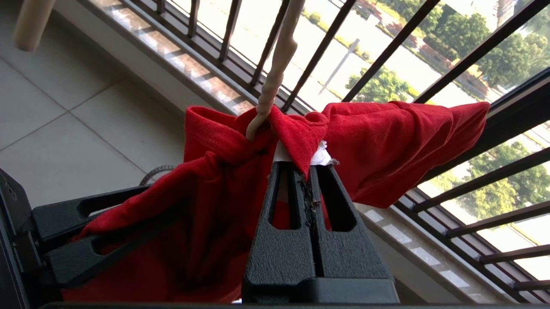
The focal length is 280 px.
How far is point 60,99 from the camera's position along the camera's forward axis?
99.7 centimetres

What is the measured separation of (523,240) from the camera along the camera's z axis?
777 mm

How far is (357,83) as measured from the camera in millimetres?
690

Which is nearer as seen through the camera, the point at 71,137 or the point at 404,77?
the point at 404,77

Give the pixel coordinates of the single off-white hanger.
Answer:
(275, 64)

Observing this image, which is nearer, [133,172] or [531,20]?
[531,20]

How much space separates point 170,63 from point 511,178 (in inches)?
39.39

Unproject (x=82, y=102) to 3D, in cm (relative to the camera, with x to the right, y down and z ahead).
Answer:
(-71.9, -19.9, 101.9)

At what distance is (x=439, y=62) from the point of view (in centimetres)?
59.5

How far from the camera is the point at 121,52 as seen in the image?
99.7 centimetres

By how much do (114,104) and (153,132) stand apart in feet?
0.613

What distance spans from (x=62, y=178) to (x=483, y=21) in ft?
3.854

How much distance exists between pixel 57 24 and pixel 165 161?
0.734 metres

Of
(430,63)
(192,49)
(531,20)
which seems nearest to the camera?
(531,20)

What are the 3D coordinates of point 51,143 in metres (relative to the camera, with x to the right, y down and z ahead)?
(-0.753, -0.042, 0.919)

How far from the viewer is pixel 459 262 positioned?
825 mm

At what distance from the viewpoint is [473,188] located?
0.705 meters

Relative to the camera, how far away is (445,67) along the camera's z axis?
595 millimetres
